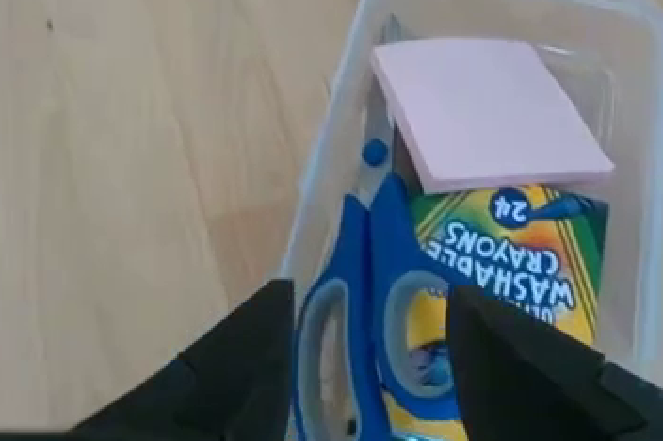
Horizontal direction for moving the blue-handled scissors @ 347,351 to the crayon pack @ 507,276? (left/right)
right
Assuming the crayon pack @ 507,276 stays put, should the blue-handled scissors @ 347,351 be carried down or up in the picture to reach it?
up
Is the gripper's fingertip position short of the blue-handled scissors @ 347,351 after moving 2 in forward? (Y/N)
Y
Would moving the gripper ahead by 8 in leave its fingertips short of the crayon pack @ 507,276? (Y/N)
N
